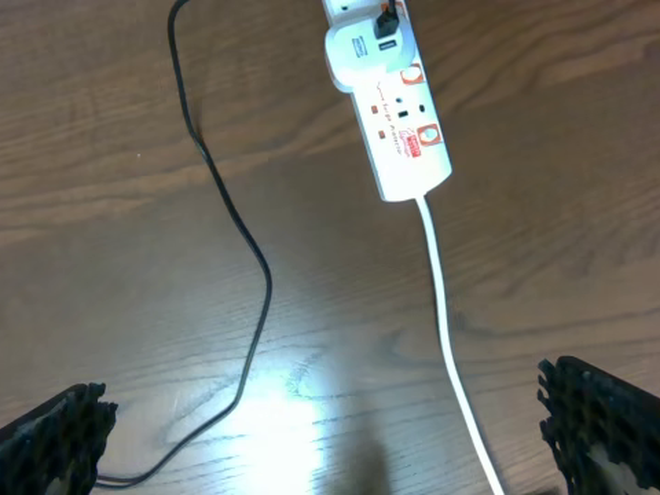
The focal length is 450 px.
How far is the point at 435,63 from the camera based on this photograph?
40.7 centimetres

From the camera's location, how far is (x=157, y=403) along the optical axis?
16.65 inches

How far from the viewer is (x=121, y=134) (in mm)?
397

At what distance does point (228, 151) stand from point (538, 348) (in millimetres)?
347

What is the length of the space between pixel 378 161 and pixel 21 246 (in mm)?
340

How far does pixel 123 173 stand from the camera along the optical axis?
0.401 meters

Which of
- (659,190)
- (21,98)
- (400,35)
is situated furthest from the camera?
(659,190)

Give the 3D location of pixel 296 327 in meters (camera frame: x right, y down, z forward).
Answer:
(-0.032, 0.076, 0.423)

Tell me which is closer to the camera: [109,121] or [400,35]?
[400,35]

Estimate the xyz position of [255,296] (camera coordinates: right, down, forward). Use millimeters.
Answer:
(-71, 46, 418)

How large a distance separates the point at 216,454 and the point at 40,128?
0.350 meters

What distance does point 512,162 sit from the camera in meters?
0.419

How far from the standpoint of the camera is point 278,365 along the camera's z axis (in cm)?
42.5

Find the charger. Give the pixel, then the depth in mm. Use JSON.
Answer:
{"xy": [238, 219], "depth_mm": 409}

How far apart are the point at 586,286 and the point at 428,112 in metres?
0.225

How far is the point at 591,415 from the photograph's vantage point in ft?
0.272

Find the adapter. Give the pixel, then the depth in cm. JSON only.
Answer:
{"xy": [369, 28], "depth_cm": 34.4}

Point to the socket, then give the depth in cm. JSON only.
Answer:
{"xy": [392, 117], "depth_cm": 38.4}

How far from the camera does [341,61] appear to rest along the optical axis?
1.136 feet

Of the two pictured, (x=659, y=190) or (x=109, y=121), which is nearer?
(x=109, y=121)
